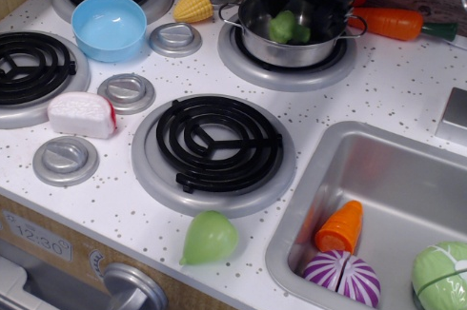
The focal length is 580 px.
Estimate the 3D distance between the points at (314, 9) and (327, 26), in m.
0.019
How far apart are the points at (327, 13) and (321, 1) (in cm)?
1.6
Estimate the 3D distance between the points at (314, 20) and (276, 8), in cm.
6.1
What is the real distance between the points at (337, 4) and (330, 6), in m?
0.007
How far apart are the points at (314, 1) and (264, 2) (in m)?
0.056
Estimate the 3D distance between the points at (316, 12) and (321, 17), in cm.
0.6
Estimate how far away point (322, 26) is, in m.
0.498
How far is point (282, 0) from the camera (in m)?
0.551
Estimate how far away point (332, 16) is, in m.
0.492
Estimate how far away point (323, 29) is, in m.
0.503
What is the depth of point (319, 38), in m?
0.519
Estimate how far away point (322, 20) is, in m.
0.491
